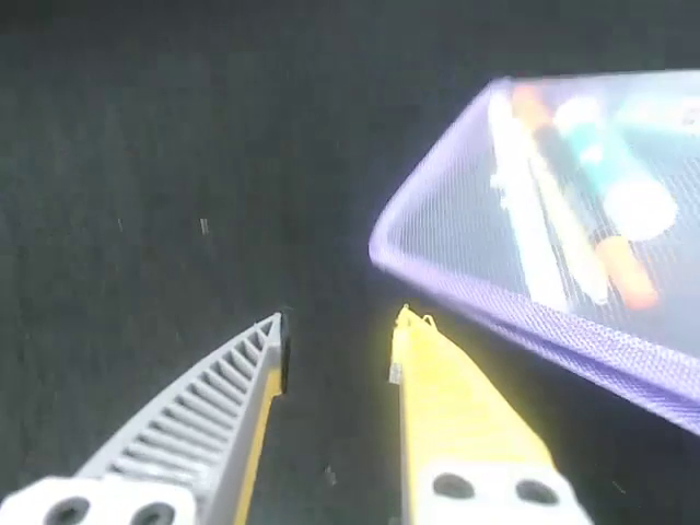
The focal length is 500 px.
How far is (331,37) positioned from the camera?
30.3 cm

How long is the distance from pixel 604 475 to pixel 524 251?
0.387ft

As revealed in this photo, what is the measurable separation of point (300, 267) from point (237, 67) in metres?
0.129

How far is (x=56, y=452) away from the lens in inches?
10.08

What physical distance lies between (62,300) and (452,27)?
0.274m

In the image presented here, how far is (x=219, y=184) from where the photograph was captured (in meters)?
0.286

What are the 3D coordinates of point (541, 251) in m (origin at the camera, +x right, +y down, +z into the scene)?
(0.093, -0.002, 0.226)

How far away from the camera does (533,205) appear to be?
0.778 feet

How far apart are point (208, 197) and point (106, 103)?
88 millimetres

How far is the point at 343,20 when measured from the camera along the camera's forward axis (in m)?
0.305

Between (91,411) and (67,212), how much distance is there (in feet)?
0.368

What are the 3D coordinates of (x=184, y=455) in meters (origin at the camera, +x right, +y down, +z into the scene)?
(-0.025, 0.033, 0.082)

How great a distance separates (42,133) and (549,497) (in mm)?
323

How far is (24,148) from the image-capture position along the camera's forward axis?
0.296 meters

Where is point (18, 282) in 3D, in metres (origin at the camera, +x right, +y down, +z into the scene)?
(-0.178, 0.015, 0.278)

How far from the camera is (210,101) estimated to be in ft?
0.975

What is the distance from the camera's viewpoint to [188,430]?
0.089m

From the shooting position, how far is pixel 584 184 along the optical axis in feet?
0.772
